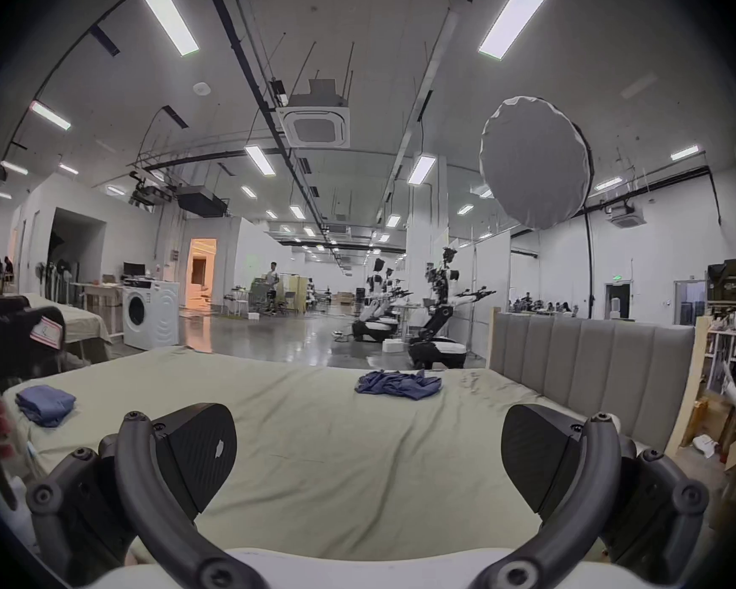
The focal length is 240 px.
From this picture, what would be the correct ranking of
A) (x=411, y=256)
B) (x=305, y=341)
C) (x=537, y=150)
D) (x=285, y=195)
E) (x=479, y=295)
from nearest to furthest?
(x=537, y=150) → (x=479, y=295) → (x=305, y=341) → (x=411, y=256) → (x=285, y=195)

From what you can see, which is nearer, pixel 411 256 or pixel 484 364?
pixel 484 364

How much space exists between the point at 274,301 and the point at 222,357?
6299 mm

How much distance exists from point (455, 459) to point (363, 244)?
8518 millimetres

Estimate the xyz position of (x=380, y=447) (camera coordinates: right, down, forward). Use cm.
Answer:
(3.1, 39.2, 53.9)

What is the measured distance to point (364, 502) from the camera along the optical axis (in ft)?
1.11

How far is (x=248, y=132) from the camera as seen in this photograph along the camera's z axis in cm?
510.5

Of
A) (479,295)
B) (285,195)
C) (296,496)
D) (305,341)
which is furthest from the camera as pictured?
(285,195)

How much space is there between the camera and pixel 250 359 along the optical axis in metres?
1.18

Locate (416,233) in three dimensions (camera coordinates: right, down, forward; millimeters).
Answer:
(1367, -1742, 6632)

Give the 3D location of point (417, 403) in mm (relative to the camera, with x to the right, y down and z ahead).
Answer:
(184, 407, 826)

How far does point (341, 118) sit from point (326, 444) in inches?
143.97

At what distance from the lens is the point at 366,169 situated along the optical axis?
749.9 cm

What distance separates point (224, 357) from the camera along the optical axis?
1138 millimetres

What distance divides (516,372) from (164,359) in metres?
1.78

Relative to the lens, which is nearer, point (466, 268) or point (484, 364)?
point (484, 364)

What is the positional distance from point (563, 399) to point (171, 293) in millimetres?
3726

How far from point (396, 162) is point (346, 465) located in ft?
20.75

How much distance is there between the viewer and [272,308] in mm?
6992

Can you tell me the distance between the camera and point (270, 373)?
3.353ft

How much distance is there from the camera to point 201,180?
632.2cm

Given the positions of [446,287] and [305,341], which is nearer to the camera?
[446,287]

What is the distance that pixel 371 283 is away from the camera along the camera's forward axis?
175.04 inches
